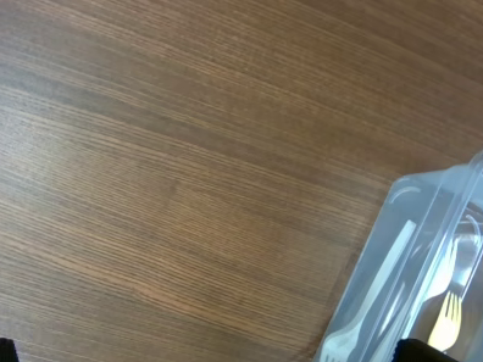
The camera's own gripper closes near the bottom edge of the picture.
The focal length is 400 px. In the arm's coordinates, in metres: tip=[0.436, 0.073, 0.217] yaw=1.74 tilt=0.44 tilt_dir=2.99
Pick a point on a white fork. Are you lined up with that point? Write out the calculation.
White fork: at (339, 343)
Where the gripper would land: (167, 248)
Error right in the image ~ 0.151 m
Error up in the image ~ -0.086 m
Image right, in the arm's axes = (cos(yaw), sin(yaw)) = (cos(1.74), sin(1.74)) = (-0.168, 0.986)
Image up, in the arm's axes = (-sin(yaw), cos(yaw)) = (-0.986, -0.168)
Move = error right * image right + error up * image up = 0.151 * (-0.168, 0.986) + (-0.086) * (-0.986, -0.168) = (0.059, 0.163) m
New position = tip + move = (0.436, 0.073) + (0.059, 0.163) = (0.495, 0.236) m
Distance to move = sqrt(0.059**2 + 0.163**2) = 0.173 m
Lined up (within 0.02 m)? 0.173 >= 0.02, so no
